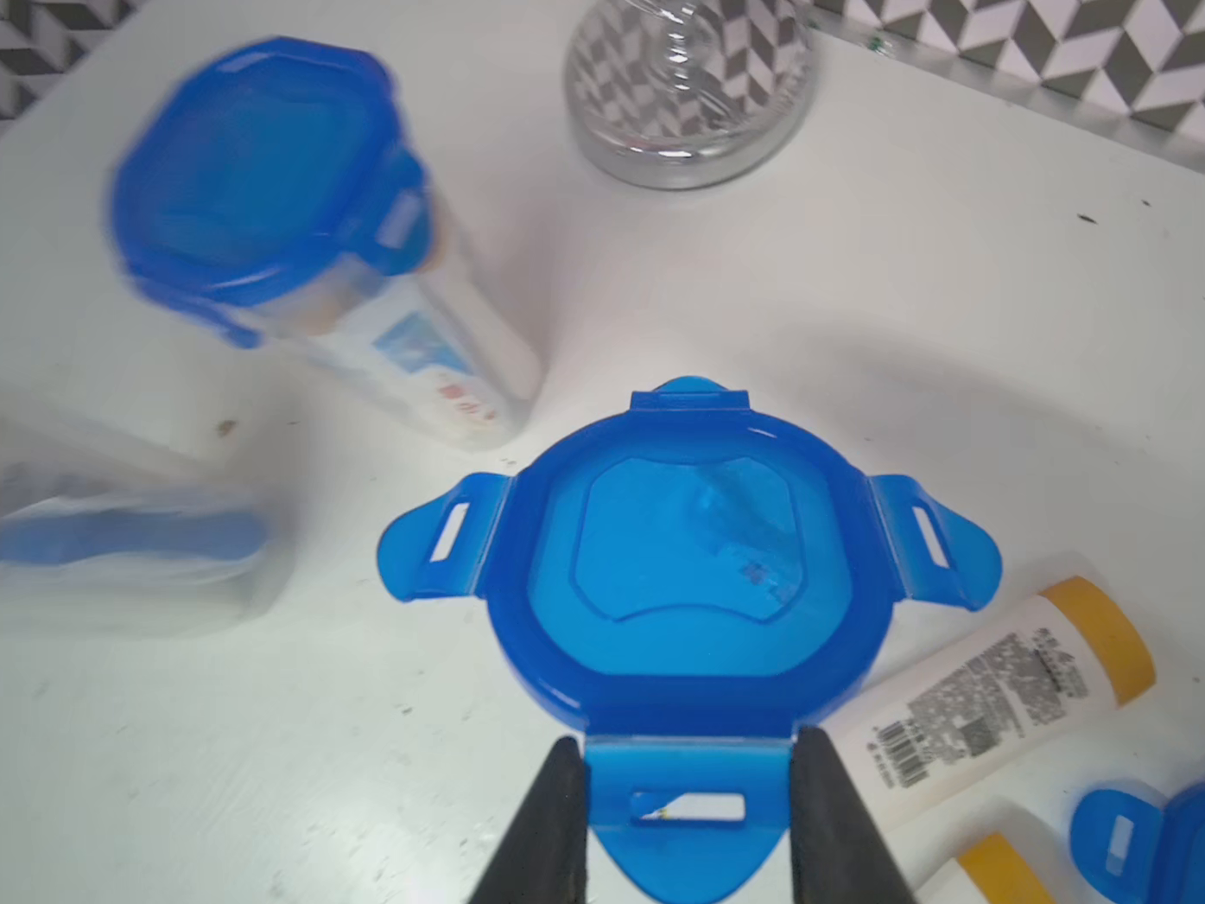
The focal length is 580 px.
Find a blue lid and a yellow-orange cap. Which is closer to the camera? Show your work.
Blue lid: at (269, 177), depth ≈ 16.5 cm
Yellow-orange cap: at (1087, 605), depth ≈ 21.8 cm
Comparison: 16.5 < 21.8
Closer: blue lid
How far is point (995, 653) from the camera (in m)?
0.21
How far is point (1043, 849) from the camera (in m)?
0.21
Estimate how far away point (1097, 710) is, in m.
0.21
